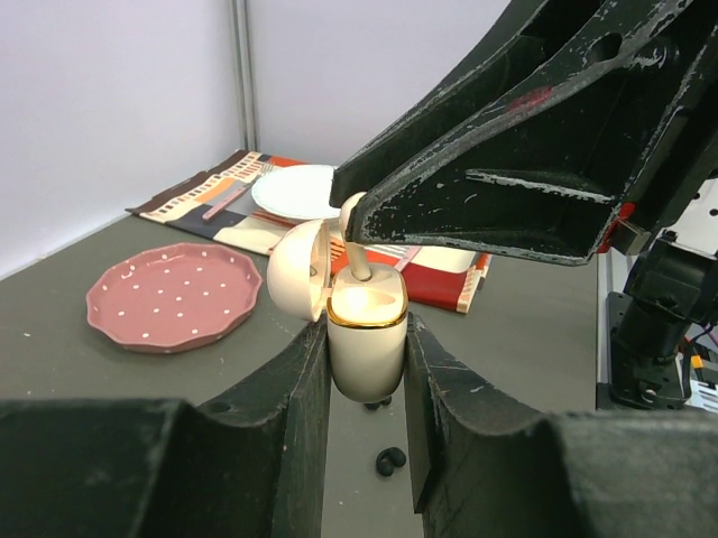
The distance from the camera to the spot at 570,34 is 5.3 inches.
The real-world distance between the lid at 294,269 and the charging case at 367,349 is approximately 1.1 inches.
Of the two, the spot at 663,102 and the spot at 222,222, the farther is the spot at 222,222.
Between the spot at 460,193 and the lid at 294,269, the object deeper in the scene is the spot at 460,193.
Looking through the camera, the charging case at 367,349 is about 4.5 inches away.
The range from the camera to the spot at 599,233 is 5.4 inches.
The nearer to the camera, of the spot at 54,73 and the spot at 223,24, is the spot at 54,73.
